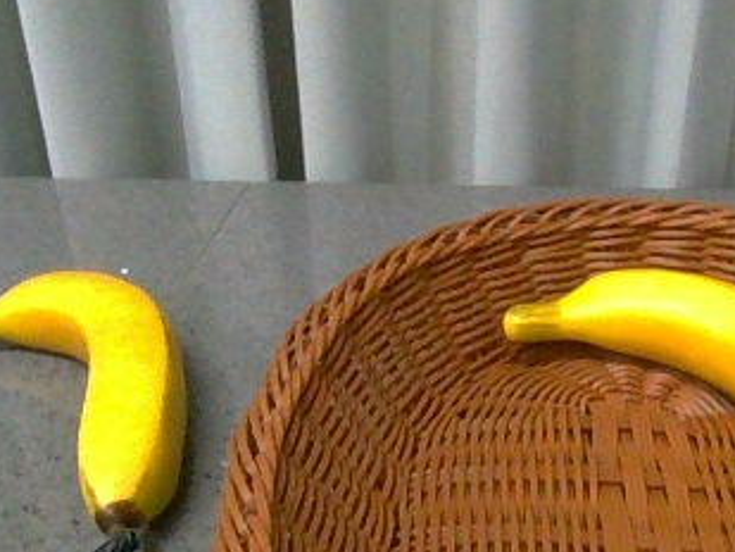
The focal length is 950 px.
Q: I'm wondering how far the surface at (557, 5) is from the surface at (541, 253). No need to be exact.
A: approximately 245 millimetres
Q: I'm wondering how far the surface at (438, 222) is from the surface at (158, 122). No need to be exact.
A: approximately 226 millimetres
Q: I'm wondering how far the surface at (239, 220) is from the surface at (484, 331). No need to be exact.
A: approximately 237 millimetres
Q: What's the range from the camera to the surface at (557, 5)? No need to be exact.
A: approximately 595 millimetres
